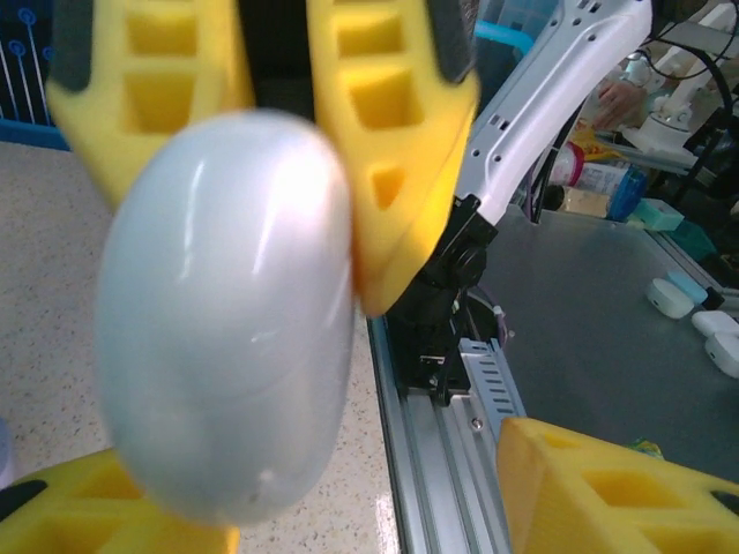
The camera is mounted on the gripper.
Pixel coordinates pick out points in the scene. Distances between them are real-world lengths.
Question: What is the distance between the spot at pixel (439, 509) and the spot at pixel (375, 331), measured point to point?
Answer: 6.9in.

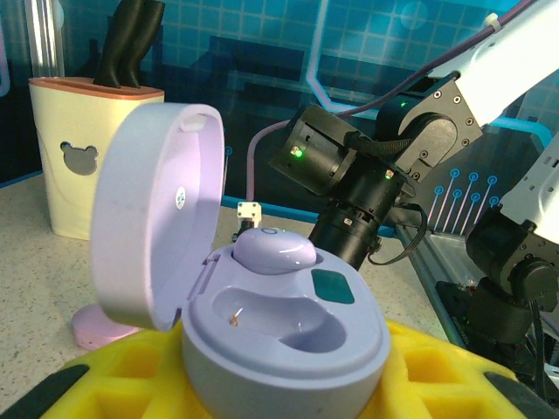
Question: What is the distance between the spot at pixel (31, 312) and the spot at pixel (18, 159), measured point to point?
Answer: 17.6in.

